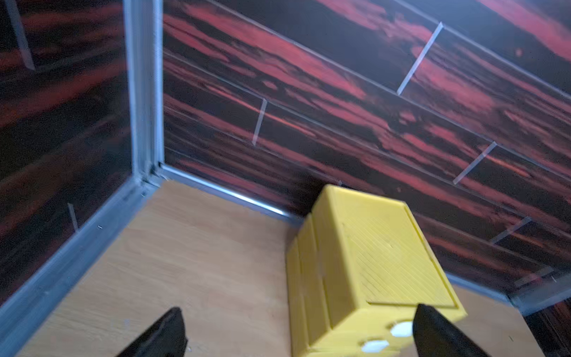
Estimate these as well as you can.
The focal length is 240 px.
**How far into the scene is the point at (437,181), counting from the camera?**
Relative to the camera, the point at (437,181) sits at a depth of 50 cm.

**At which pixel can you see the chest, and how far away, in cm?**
(371,262), 32 cm

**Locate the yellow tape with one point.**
There isn't a yellow tape in this view.

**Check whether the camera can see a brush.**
No

